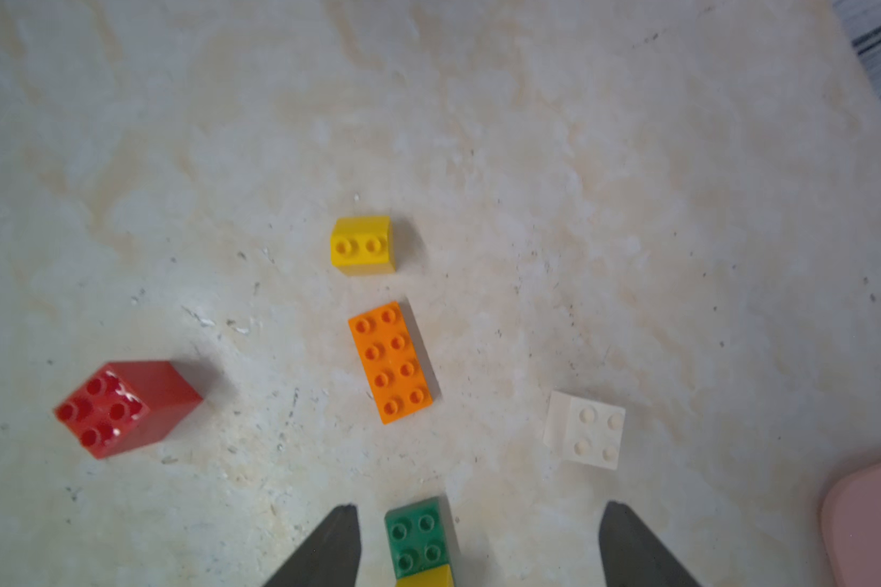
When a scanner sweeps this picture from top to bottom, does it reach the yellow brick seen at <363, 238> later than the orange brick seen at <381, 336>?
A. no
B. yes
A
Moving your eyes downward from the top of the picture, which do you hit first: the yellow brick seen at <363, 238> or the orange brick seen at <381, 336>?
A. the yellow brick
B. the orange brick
A
